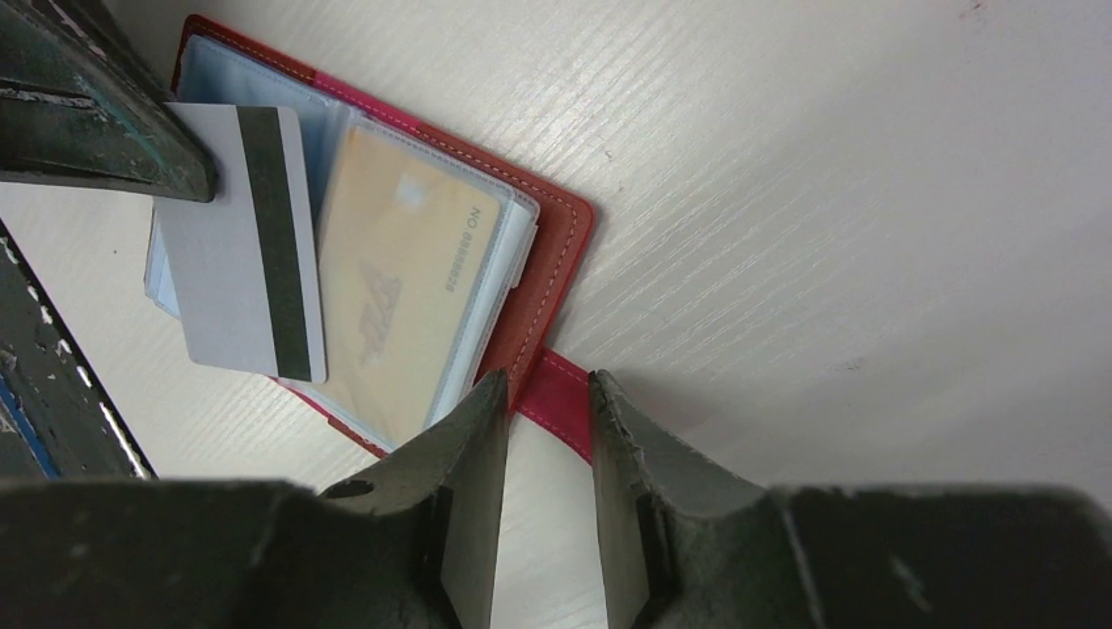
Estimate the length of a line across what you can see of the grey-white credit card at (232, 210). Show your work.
Physical size ≈ 8.6 cm
Edge pixels: (222, 105), (248, 371)
Size in pixels = √((248 − 222)² + (371 − 105)²) = 267 px
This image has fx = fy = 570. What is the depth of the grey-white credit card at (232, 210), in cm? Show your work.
Depth = focal length × physical size ÷ size in pixels = 570 × 8.6 ÷ 267 = 18.4 cm
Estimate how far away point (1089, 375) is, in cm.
11.3
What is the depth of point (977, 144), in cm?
11.4
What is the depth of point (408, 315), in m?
0.164
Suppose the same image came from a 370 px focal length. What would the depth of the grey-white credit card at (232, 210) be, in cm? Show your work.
Depth = focal length × physical size ÷ size in pixels = 370 × 8.6 ÷ 267 = 11.9 cm
